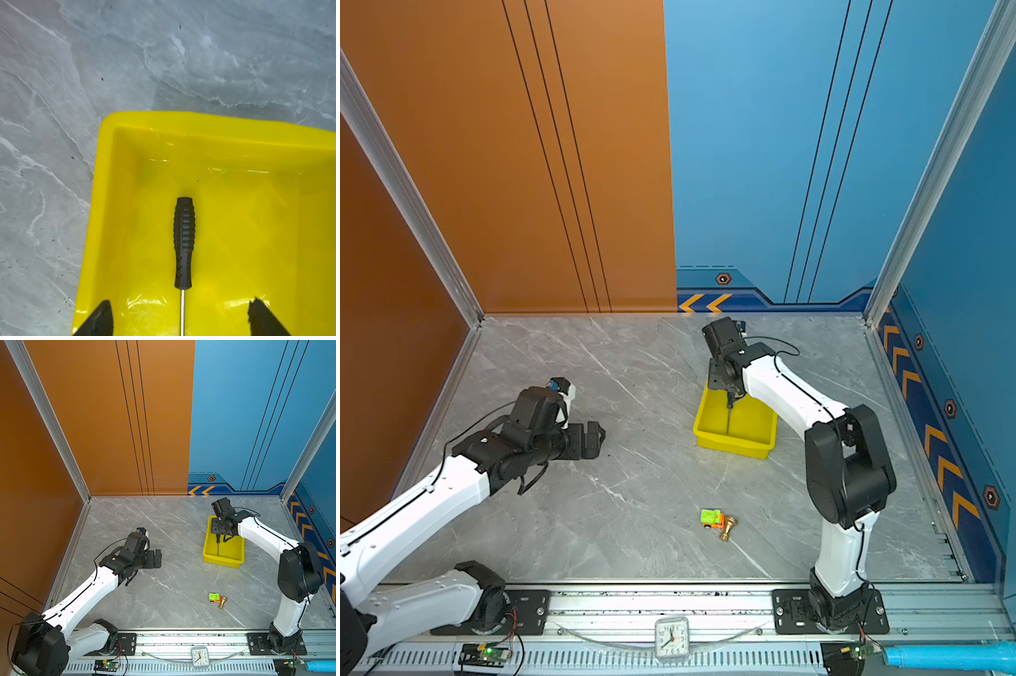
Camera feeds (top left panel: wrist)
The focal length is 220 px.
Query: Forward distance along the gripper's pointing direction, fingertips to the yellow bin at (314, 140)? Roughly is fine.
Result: 79 mm
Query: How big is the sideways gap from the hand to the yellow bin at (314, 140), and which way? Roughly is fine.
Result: right: 85 mm
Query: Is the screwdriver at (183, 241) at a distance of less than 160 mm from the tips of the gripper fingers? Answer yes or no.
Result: yes
